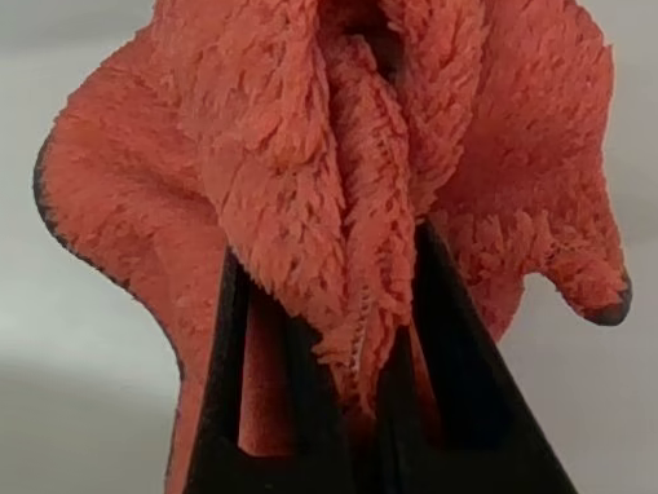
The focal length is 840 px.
Order the point at 650,286 and the point at 158,380 by distance to the camera: which is closest? Tell me briefly. The point at 650,286.
I want to know how far the point at 82,204 is from the camera. Use centimetres. Tell me briefly. About 13.5 cm from the camera.
Would you say the point at 586,375 or the point at 120,384 is farther from the camera? Tell me briefly. The point at 120,384 sits farther back.
I'm wondering how far the point at 650,286 is from the point at 113,386. Use centimetres. Tell me briefly. It comes to 24.9 cm.
Which is the far one, the point at 113,386 or the point at 111,151? Tell me briefly. I'd go with the point at 113,386.
Please estimate how far the point at 120,384 lies from the point at 586,375. Use centimetres. Tell me briefly. 21.6 cm
